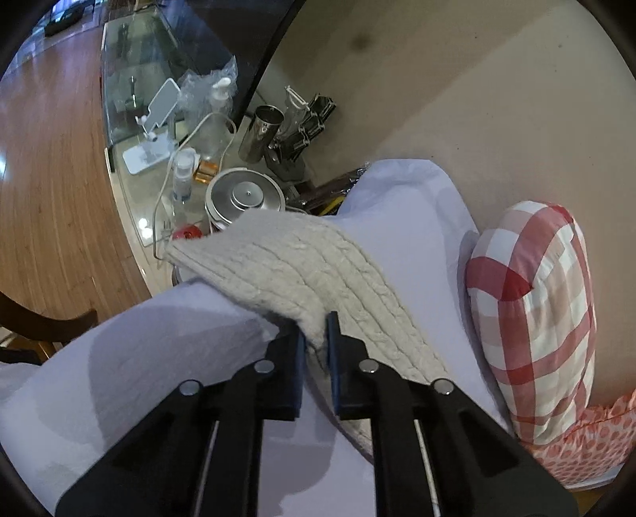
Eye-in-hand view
How much more distant than the spot at pixel (363, 379) is the spot at pixel (143, 153)?
About 13.1 in further away.
Find the metal cup and give the pixel. Answer "unknown" if you can't see it.
(260, 133)
